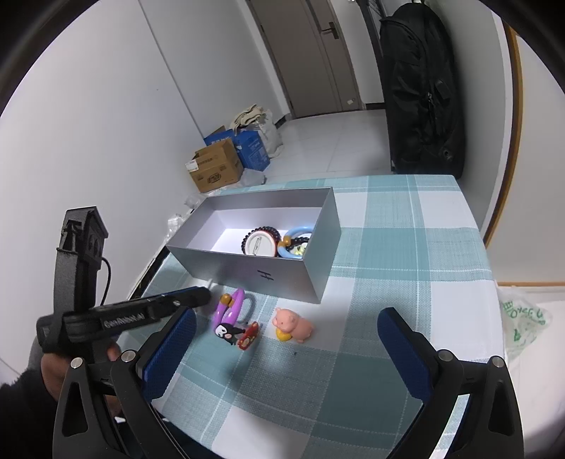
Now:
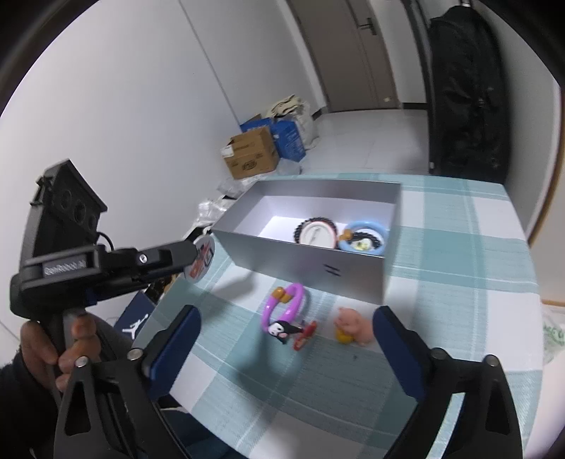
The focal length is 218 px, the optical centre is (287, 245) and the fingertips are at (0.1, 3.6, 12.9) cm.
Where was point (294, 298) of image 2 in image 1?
[235, 302]
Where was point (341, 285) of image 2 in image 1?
[280, 288]
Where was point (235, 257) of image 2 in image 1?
[191, 270]
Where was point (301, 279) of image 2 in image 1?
[246, 285]
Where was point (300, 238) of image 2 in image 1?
[246, 247]
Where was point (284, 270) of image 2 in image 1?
[230, 278]
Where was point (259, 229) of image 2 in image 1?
[213, 242]
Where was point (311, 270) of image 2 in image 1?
[252, 277]
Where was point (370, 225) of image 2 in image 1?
[309, 229]
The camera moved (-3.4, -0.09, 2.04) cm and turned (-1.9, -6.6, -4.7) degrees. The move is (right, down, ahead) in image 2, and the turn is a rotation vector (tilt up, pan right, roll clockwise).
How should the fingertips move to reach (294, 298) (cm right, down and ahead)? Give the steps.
Match in image 1: (235, 302)
Lens distortion: too large to triangulate
Depth ~ 17.0 cm
Right of the camera = (x - centre x) * depth / focal length = (294 - 287) * 17.0 / 218 = 0.5 cm
Down from the camera = (y - centre y) * depth / focal length = (298 - 245) * 17.0 / 218 = 4.1 cm
Offset = (right, down, depth) - fingertips = (0.5, 4.1, 17.0) - (0.1, 3.6, 12.9) = (0.4, 0.5, 4.1) cm
If I closed now, would that point be between the fingertips? no
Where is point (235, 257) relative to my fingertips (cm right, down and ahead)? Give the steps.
Match in image 1: (191, 270)
Lens distortion: too large to triangulate
Depth ~ 24.9 cm
Right of the camera ~ -6.2 cm
Down from the camera ~ 1.5 cm
Offset = (right, down, depth) - fingertips = (-6.2, 1.5, 24.9) - (0.1, 3.6, 12.9) = (-6.3, -2.1, 12.0) cm
If I closed now, would that point be between the fingertips? no
